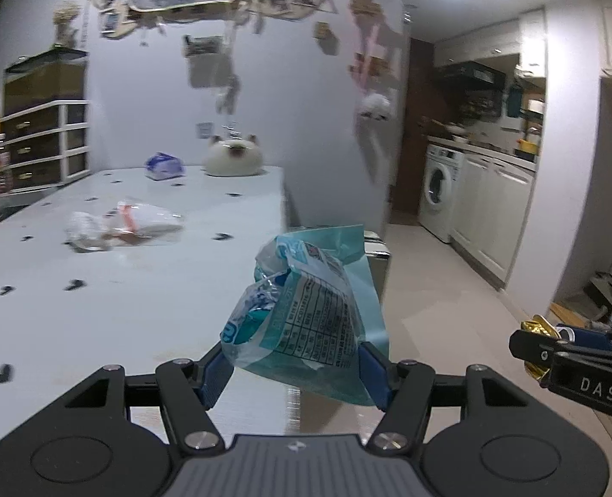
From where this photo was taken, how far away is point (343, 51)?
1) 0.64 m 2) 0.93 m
2)
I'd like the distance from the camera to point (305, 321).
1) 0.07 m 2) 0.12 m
2)
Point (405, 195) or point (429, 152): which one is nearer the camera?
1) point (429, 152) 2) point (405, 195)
1)
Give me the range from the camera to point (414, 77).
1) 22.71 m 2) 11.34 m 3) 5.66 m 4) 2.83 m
4)
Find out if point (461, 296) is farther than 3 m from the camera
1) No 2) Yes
1)
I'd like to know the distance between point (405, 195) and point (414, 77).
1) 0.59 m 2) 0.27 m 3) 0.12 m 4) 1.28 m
4)
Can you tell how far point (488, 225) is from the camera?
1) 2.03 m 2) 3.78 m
1)
